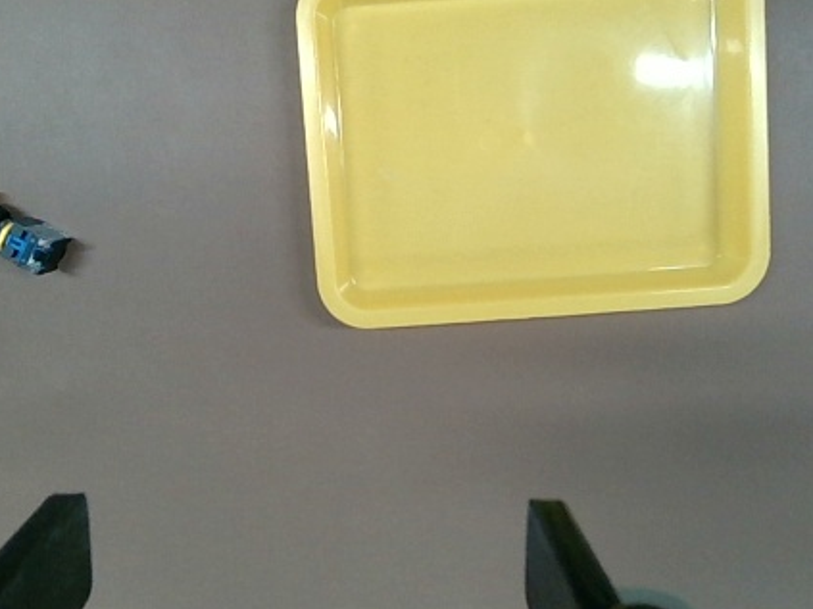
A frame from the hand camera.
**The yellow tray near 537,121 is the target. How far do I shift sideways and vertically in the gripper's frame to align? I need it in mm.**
145 mm right, 106 mm up

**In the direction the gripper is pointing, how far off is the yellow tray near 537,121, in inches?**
About 16.2 in

